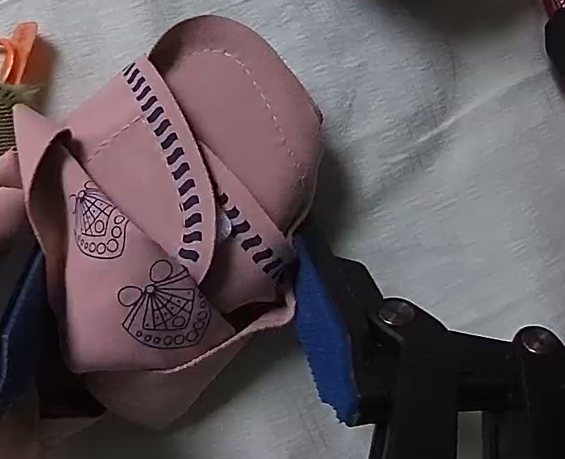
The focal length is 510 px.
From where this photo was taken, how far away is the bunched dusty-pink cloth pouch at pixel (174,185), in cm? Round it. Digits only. 9
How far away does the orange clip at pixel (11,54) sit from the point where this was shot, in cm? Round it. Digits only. 11
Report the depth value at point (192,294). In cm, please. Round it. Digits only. 9
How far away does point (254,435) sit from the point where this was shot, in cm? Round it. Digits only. 11
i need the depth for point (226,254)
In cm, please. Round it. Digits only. 9
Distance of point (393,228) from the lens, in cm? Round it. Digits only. 12
